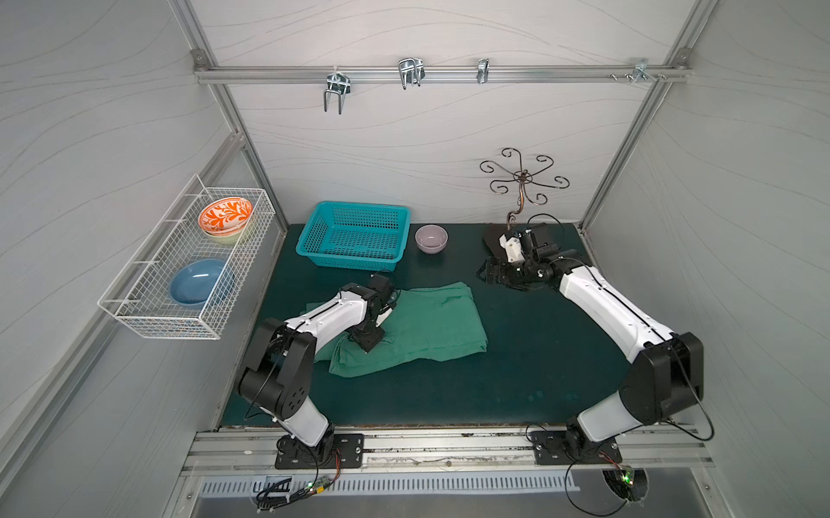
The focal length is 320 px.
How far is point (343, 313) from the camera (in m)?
0.589
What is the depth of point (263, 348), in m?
0.473
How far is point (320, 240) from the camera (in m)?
1.146
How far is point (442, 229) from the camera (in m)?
1.139
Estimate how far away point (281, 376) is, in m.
0.454
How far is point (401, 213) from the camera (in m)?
1.152
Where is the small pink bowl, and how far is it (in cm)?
(431, 238), 114.5 cm
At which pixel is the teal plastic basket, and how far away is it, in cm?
(378, 232), 120.1 cm
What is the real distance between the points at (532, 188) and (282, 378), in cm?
76.6
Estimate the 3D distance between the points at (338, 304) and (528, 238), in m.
0.413
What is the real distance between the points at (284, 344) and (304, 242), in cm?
60.6
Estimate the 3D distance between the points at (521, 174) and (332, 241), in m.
0.701
